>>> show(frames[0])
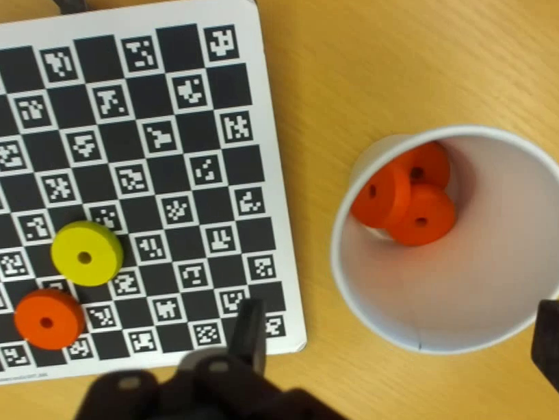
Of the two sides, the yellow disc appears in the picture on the left.
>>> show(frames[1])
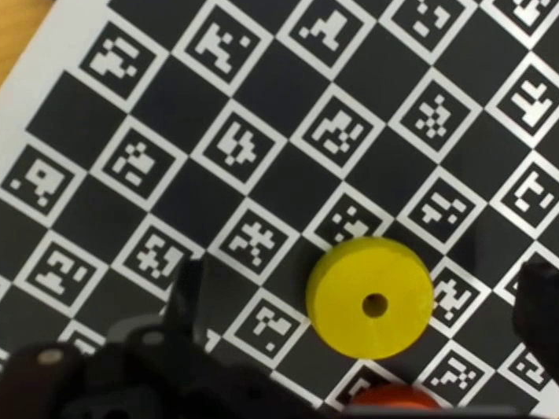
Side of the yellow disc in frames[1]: right.
